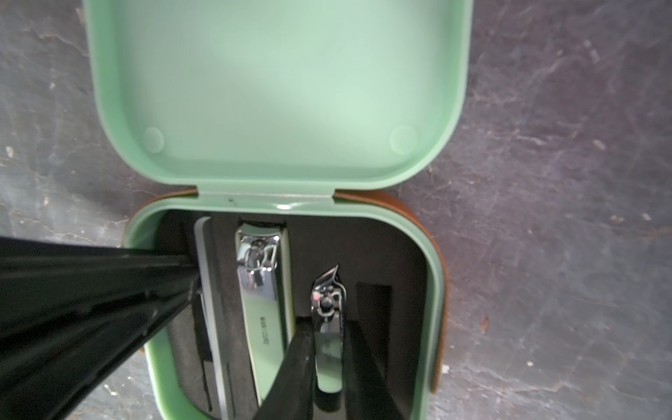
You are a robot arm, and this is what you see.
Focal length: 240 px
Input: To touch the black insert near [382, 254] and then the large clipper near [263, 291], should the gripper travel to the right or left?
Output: left
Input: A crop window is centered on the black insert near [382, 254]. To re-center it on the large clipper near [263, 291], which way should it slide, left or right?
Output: left
